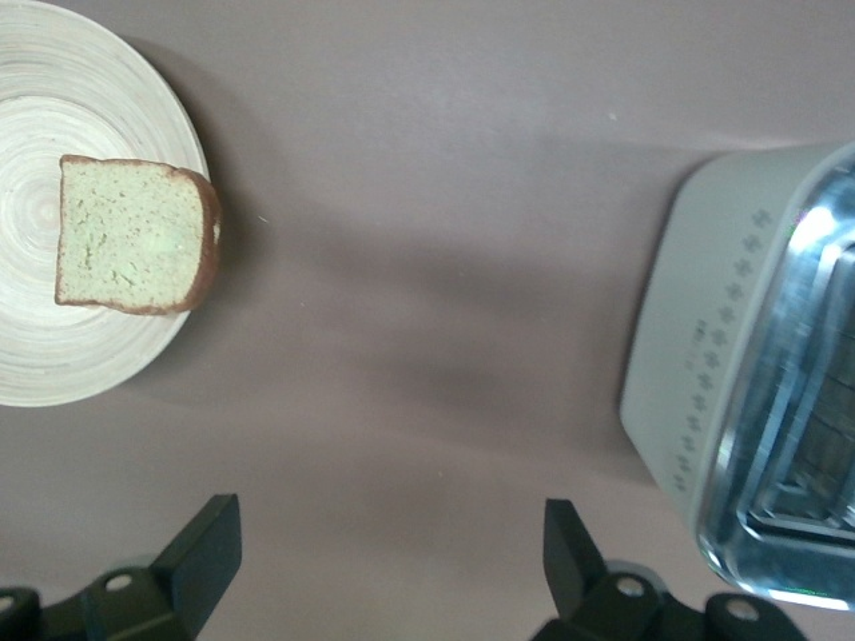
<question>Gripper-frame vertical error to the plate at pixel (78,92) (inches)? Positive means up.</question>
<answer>8.3</answer>
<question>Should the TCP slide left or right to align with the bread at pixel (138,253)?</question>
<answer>left</answer>
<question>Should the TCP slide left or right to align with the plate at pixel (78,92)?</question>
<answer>left</answer>
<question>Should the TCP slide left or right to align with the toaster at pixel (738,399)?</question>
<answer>right</answer>
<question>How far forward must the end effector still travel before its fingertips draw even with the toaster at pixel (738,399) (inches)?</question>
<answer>3.9</answer>
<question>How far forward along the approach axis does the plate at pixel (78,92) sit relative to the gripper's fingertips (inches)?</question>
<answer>10.5</answer>
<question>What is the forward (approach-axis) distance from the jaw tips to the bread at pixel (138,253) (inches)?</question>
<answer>9.7</answer>
